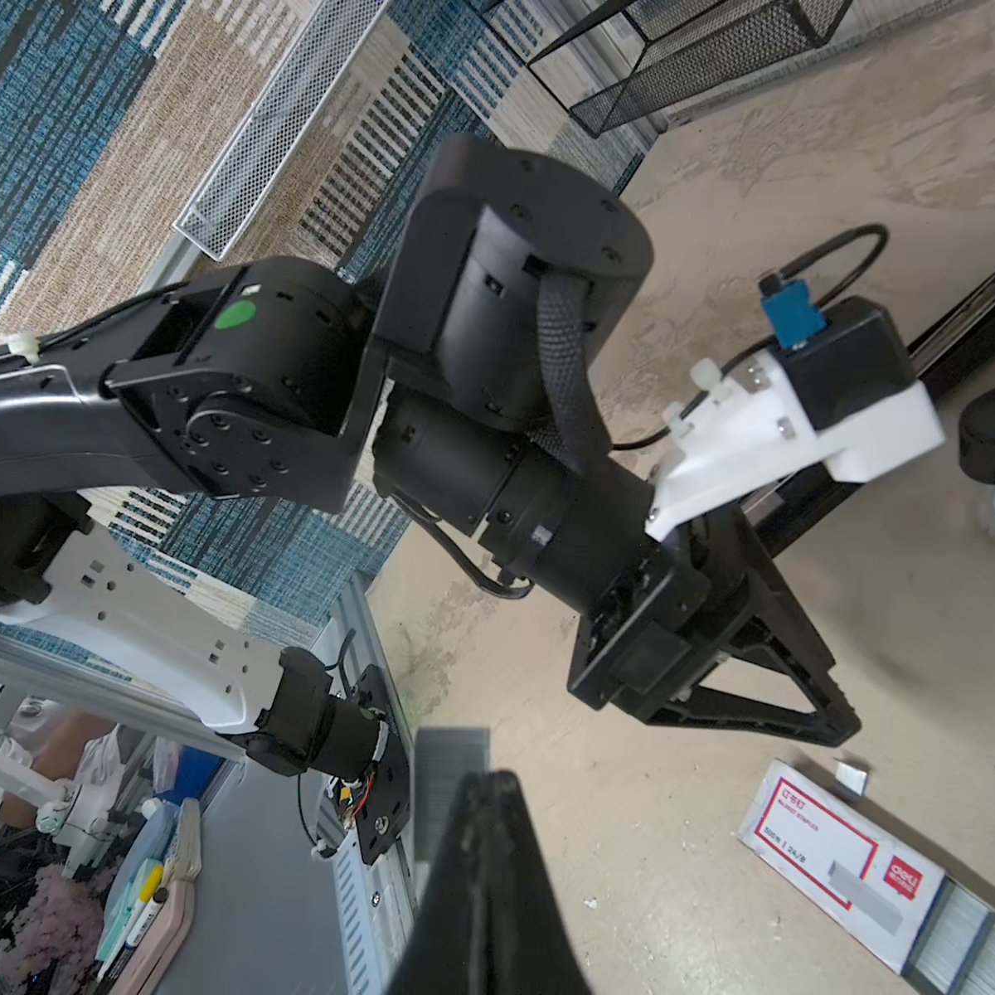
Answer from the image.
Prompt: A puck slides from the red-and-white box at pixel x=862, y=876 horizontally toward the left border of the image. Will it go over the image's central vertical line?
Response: Yes

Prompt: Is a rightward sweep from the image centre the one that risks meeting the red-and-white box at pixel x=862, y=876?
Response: Yes

